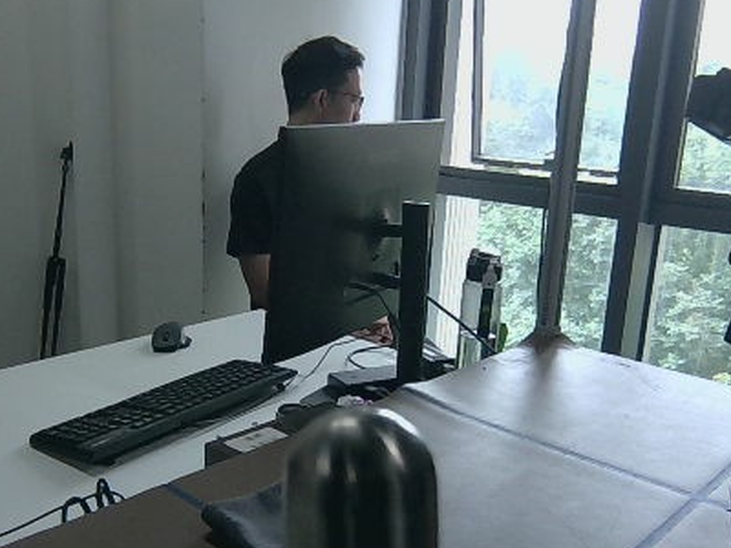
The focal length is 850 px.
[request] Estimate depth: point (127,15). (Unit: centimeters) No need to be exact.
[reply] 249 cm
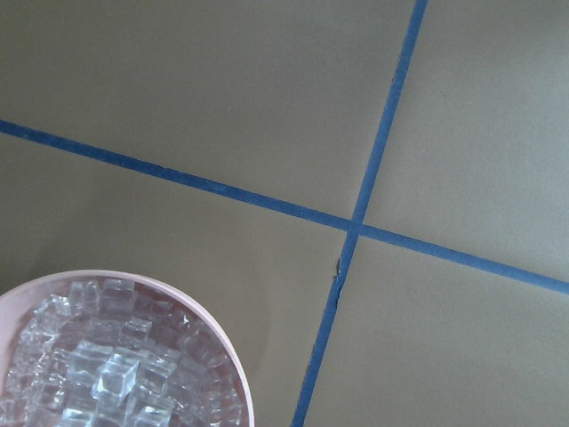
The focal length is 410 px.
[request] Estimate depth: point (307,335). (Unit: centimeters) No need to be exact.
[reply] 36 cm
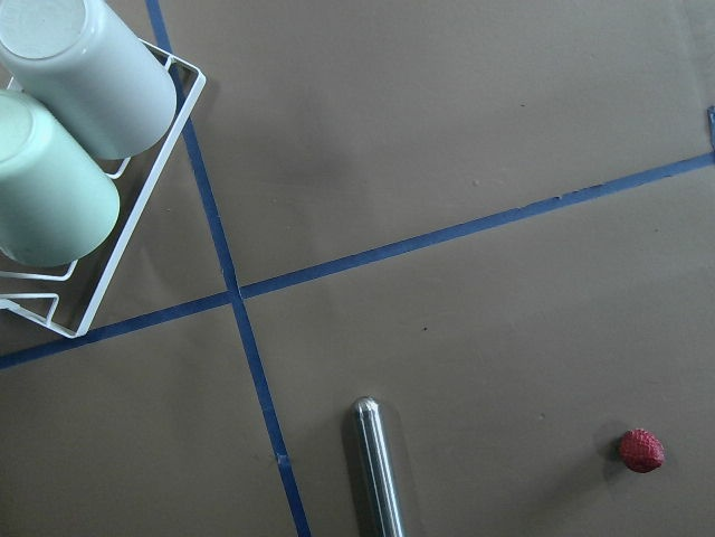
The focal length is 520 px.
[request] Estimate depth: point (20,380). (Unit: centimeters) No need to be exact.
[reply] 40 cm
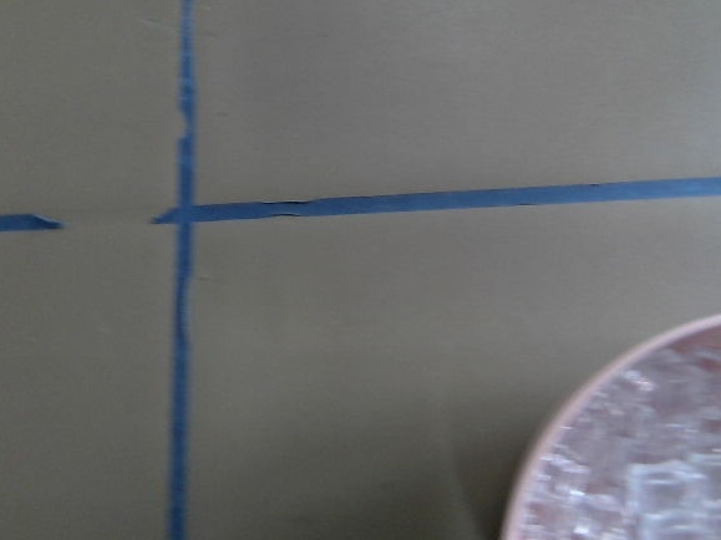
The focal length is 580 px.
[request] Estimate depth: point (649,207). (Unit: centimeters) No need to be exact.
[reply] 31 cm
